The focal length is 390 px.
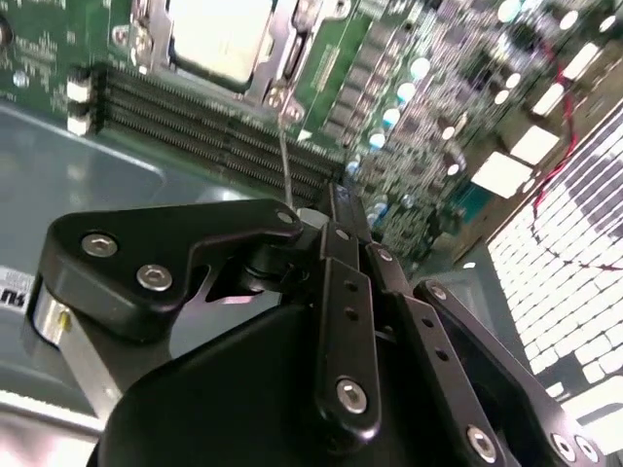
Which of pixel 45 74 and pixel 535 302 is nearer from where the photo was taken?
pixel 535 302

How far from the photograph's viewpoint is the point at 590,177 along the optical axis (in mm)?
154

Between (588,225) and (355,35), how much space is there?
12.8cm

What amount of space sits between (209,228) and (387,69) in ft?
0.448

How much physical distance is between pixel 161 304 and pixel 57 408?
85 mm

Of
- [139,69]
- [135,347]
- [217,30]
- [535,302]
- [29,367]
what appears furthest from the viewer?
[139,69]

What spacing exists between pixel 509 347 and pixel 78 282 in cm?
16.0

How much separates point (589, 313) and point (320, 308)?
4.23 inches

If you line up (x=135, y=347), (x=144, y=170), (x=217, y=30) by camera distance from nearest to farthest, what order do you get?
1. (x=135, y=347)
2. (x=217, y=30)
3. (x=144, y=170)

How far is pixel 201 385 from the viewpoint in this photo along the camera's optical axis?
6.2 centimetres

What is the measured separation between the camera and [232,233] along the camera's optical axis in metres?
0.097

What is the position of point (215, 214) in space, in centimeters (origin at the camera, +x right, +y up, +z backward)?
(-2.5, 0.4, -10.0)

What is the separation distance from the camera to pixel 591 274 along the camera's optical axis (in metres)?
0.137

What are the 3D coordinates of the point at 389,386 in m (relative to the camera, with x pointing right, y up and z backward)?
(0.017, -0.033, -0.080)

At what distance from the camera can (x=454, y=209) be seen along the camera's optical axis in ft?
0.761

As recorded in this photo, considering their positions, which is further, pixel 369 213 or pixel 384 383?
pixel 369 213

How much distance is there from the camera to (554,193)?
169mm

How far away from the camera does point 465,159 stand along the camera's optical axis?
207 millimetres

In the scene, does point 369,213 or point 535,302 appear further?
point 369,213

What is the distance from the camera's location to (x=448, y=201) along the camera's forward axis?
231mm

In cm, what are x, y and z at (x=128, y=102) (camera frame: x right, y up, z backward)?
(-10.0, 7.0, -21.1)

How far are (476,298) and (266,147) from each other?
5.40 inches

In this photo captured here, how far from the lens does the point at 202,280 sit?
9.8 centimetres
